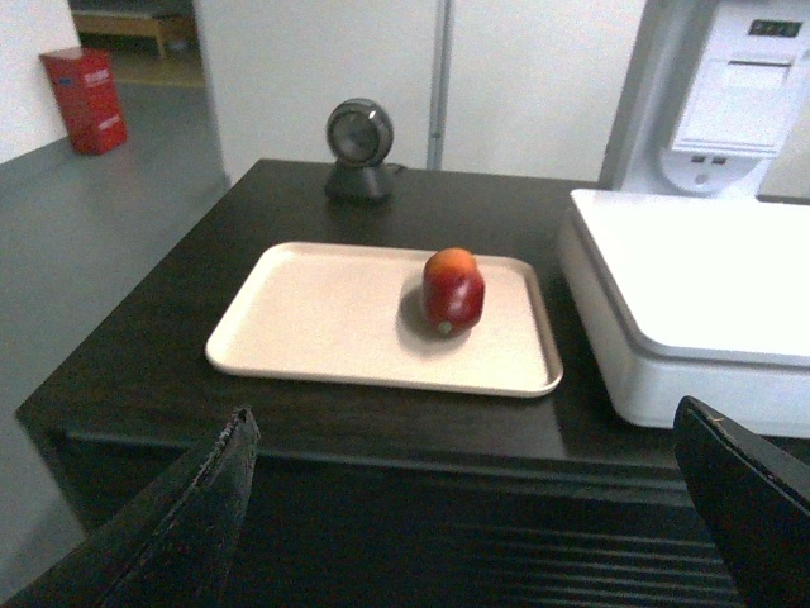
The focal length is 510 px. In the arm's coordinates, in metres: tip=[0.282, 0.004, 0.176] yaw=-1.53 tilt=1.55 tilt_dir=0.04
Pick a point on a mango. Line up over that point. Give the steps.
Mango: at (452, 289)
Where the gripper would land: below the picture
Offset right in the picture ≈ 0.032 m
Offset up in the picture ≈ 0.317 m
Picture right, in the arm's axes = (cos(yaw), sin(yaw)) = (cos(-1.53), sin(-1.53)) = (0.041, -0.999)
Picture up, in the arm's axes = (-sin(yaw), cos(yaw)) = (0.999, 0.041)
Move = offset right · picture right + offset up · picture up = 0.032 · (0.041, -0.999) + 0.317 · (0.999, 0.041) = (0.318, -0.019) m
Target = tip + move = (0.282, 0.004) + (0.318, -0.019) = (0.600, -0.015) m
Distance to move = √(0.318² + (-0.019)²) = 0.319 m
Already lined up (within 0.02 m)? 0.319 ≥ 0.02, so no
